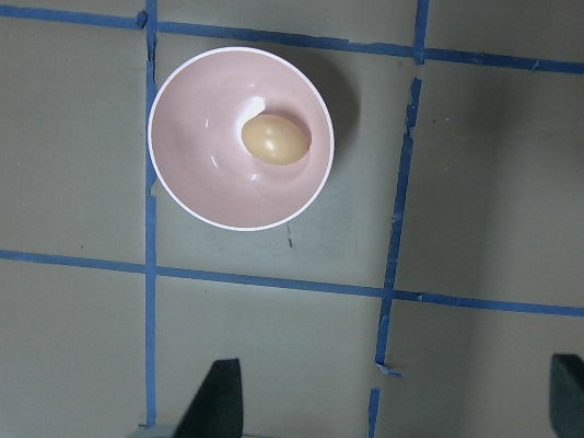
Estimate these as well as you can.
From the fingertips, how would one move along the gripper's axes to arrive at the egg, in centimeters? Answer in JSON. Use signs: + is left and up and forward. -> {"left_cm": 8.2, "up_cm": 6.9, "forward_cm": 28.4}
